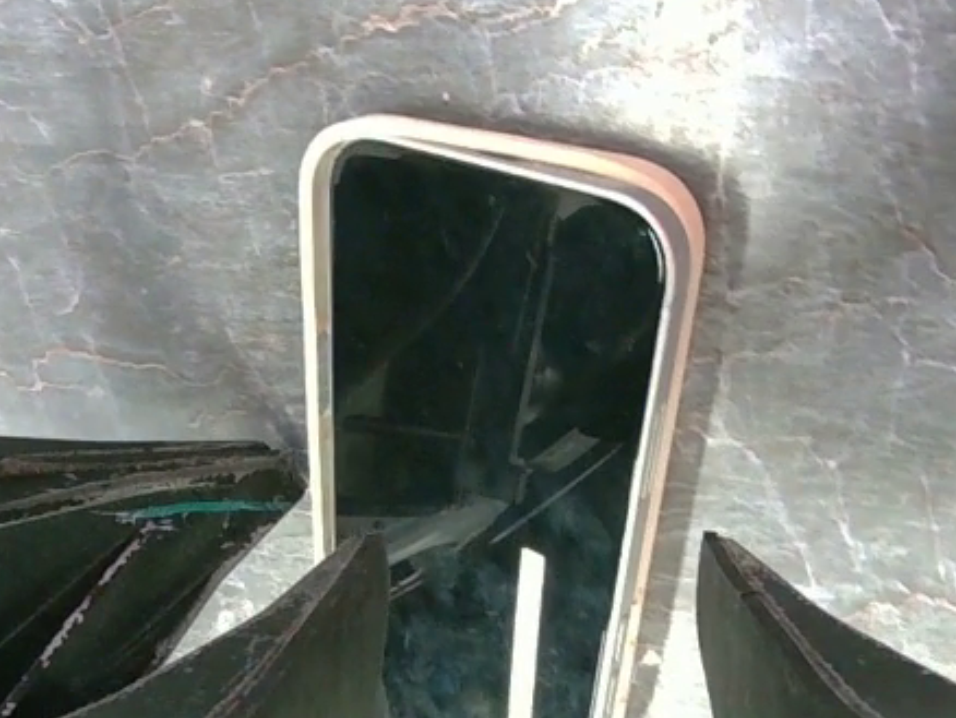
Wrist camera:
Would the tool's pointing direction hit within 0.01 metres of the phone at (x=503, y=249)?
no
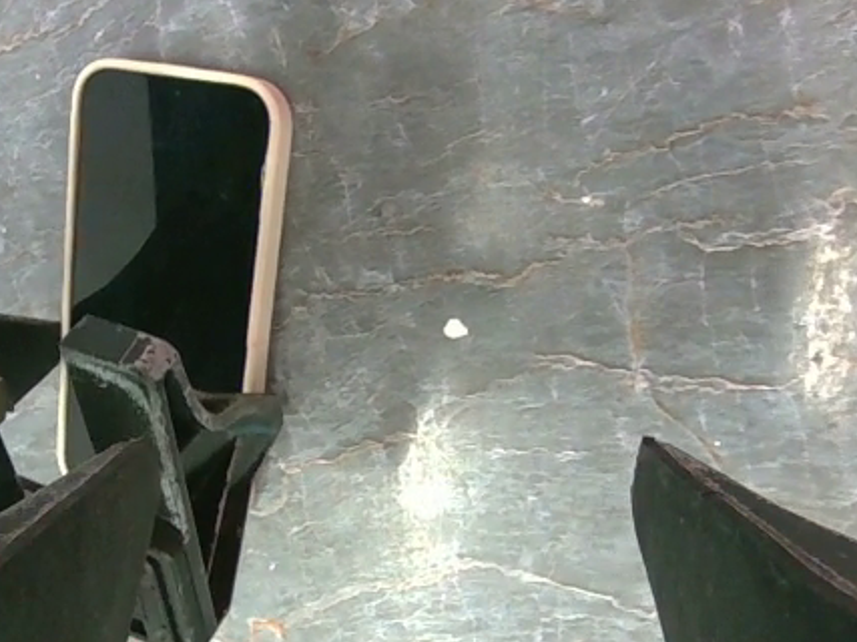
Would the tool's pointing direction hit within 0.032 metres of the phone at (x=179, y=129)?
no
